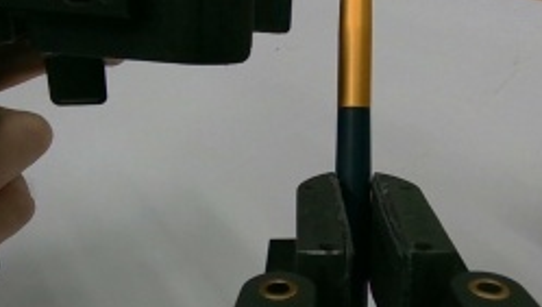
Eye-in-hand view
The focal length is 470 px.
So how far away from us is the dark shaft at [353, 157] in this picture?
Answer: 9 centimetres.
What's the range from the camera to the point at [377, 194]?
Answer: 8 centimetres.
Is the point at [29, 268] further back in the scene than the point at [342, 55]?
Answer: Yep.
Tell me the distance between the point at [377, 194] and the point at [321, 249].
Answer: 2 centimetres.
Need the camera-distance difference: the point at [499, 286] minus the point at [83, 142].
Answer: -30 centimetres.
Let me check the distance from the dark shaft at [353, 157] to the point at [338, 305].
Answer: 3 centimetres.
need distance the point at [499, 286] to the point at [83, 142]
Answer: 35 centimetres.
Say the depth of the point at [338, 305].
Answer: 7 centimetres.
